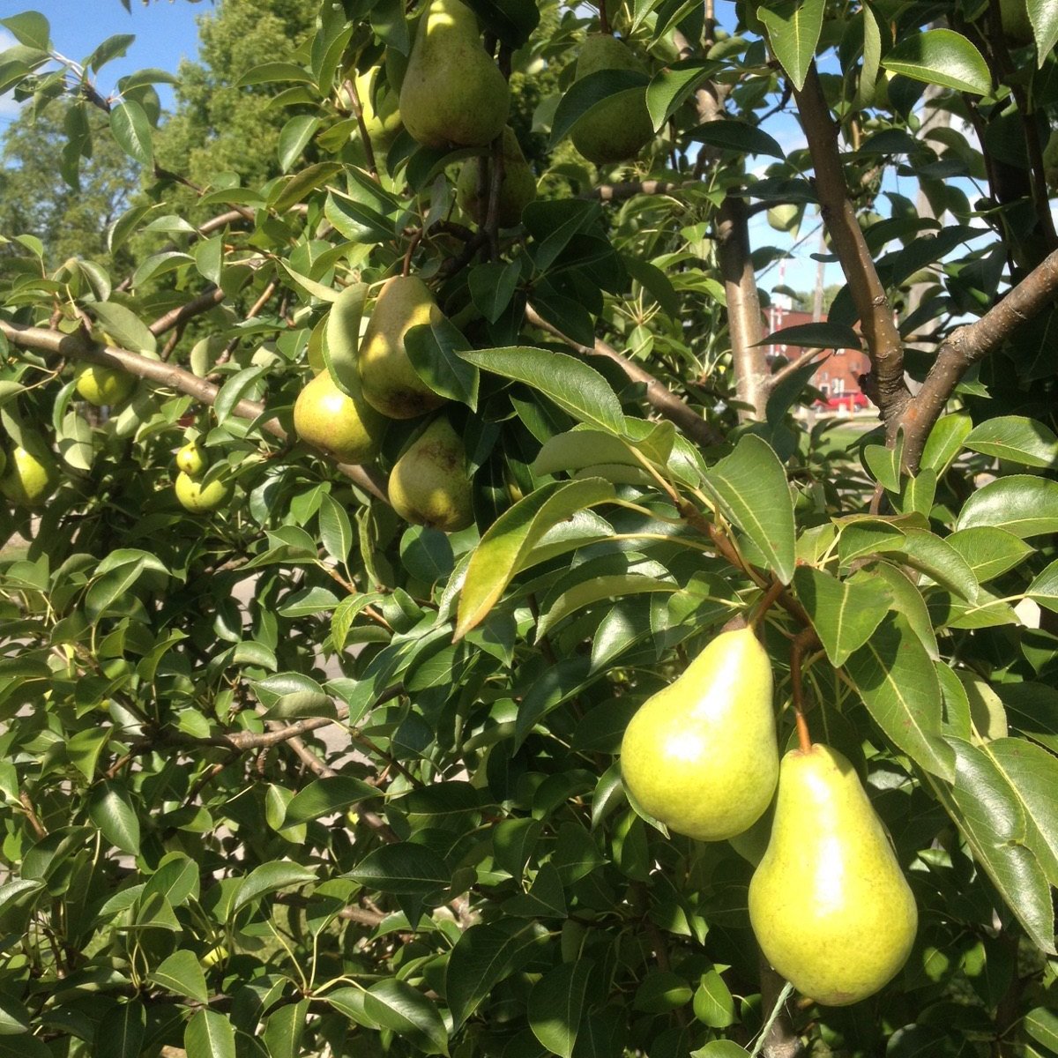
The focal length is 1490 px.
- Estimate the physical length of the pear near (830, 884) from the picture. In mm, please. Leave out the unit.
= 112
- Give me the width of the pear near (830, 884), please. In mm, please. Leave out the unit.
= 67
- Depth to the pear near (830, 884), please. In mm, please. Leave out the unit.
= 641
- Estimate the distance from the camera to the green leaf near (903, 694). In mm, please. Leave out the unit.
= 619
